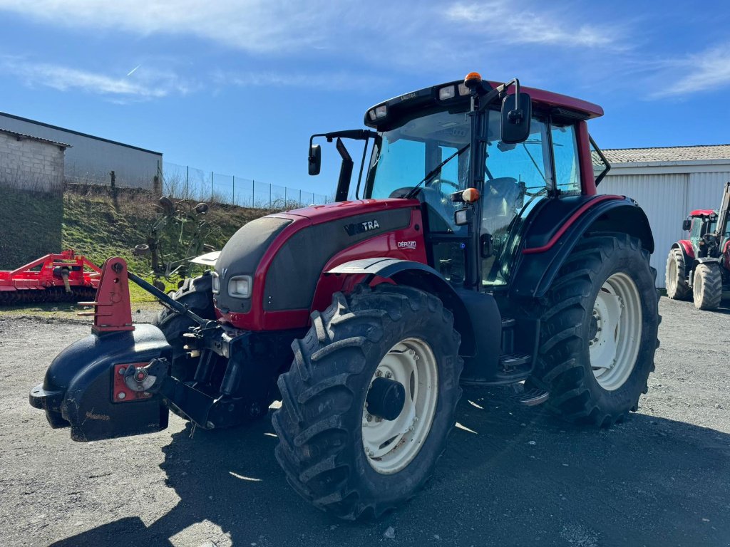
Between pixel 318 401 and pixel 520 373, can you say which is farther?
pixel 520 373

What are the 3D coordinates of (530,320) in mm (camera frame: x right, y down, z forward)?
(1152, 326, 3816)

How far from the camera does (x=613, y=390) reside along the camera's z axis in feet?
14.0

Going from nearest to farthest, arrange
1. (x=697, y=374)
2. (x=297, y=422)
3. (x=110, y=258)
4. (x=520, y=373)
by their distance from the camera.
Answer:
(x=297, y=422) < (x=110, y=258) < (x=520, y=373) < (x=697, y=374)

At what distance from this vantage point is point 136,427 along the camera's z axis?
2730 millimetres

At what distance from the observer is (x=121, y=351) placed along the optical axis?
8.93 feet

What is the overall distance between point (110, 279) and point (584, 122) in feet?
12.5

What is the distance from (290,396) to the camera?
2.47 metres

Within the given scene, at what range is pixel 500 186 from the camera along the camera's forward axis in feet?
13.1

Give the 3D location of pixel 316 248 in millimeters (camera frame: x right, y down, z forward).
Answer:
(-278, -146, 3162)

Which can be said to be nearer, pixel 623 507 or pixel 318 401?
pixel 318 401

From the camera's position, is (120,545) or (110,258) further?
(110,258)

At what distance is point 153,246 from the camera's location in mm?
13062

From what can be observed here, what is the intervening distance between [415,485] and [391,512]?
19 cm

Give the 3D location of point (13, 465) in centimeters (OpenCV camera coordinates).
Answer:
(-211, 115, 329)

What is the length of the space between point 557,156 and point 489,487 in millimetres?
2600

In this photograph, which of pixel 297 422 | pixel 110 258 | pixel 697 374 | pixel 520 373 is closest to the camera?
pixel 297 422

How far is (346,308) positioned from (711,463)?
9.12 ft

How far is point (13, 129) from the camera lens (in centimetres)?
2609

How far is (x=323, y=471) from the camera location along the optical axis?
2428 mm

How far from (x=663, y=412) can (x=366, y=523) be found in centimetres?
322

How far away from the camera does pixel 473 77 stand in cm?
348

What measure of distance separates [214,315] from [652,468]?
10.1 feet
